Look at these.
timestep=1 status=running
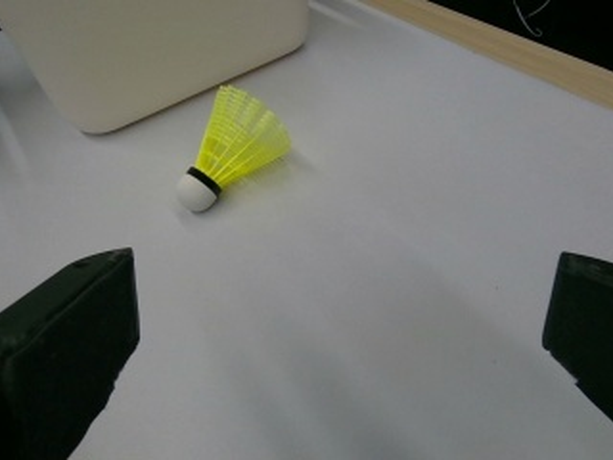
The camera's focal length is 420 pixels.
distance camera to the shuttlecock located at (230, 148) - 27.3 cm.
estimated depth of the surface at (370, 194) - 29.0 cm.
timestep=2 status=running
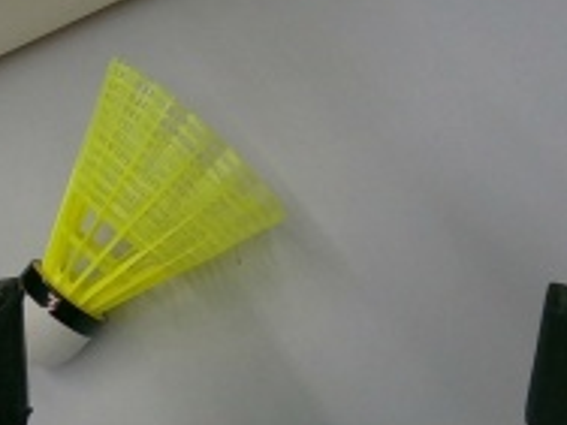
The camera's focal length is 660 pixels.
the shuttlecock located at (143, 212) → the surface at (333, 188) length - 7.3 cm.
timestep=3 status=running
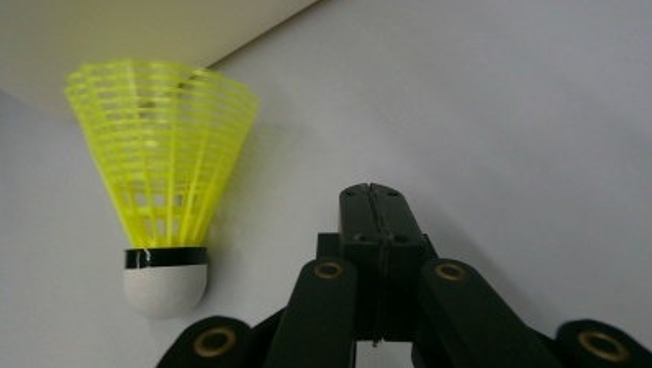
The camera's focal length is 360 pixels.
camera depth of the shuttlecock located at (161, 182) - 11.7 cm.
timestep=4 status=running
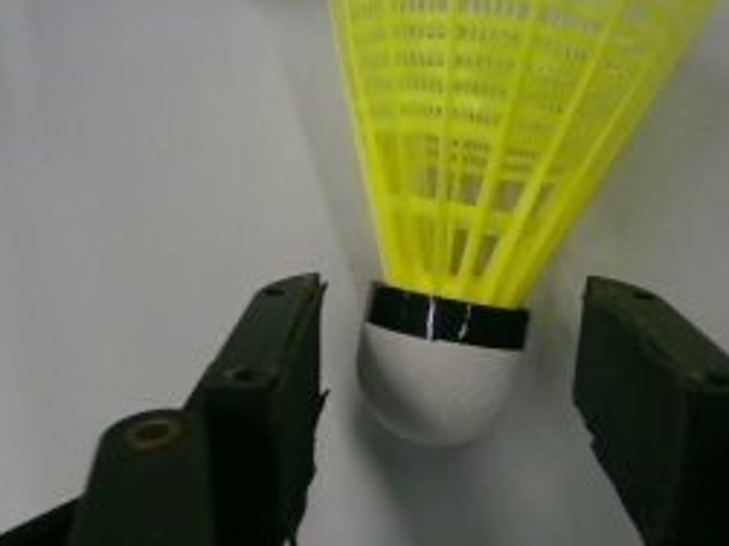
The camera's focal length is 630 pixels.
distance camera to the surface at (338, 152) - 13.2 cm.
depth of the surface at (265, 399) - 6.6 cm.
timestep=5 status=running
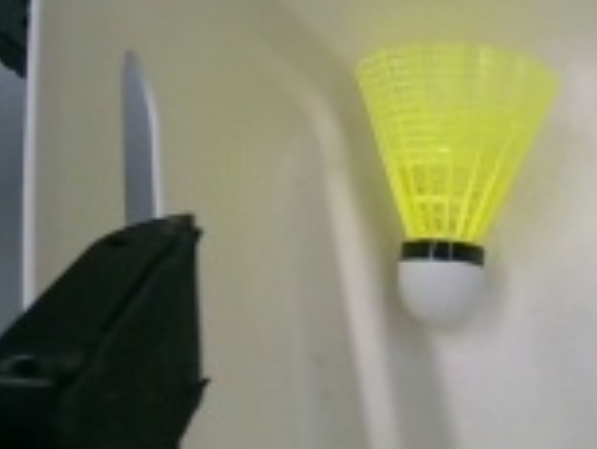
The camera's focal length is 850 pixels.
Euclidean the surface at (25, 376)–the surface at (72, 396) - 0.4 cm.
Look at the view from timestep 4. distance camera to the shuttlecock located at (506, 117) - 8.4 cm.
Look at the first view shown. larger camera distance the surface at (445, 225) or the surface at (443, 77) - The surface at (443, 77).
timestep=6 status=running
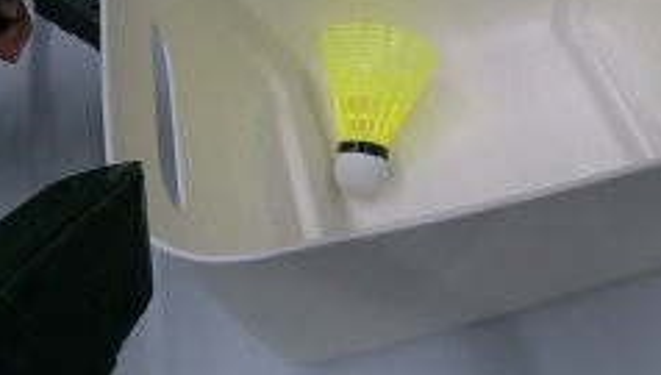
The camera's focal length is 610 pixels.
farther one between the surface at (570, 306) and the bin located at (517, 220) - The surface at (570, 306).
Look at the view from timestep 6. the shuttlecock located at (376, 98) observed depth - 30.5 cm.
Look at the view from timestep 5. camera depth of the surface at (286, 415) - 25.8 cm.
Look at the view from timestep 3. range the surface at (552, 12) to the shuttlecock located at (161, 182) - 17.6 cm.
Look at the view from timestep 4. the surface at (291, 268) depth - 12.7 cm.
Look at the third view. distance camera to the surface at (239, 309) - 12.9 cm.
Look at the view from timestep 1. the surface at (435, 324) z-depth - 22.6 cm.
